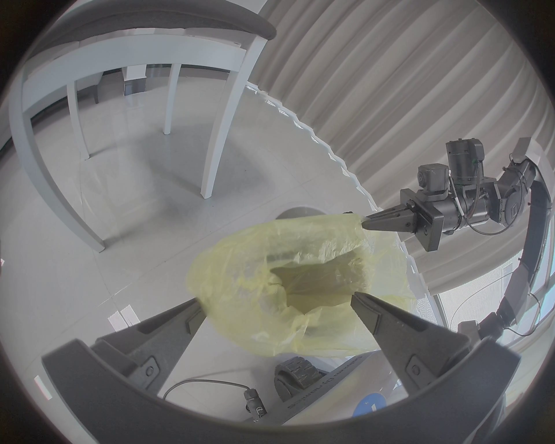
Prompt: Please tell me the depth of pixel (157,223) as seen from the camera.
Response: 34.0cm from the camera.

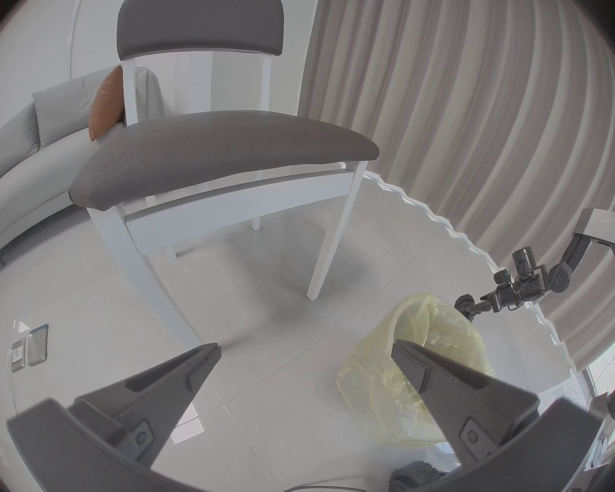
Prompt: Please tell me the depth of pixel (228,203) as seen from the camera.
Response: 19.9cm from the camera.

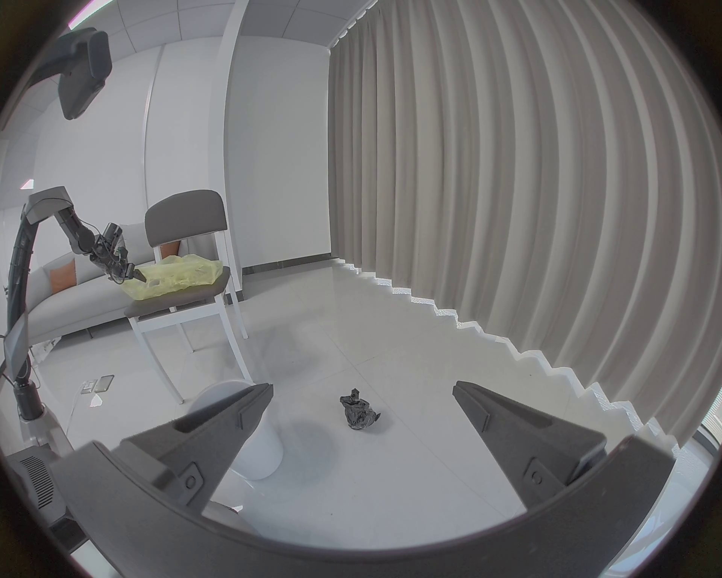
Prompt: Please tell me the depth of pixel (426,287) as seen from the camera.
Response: 136.0cm from the camera.

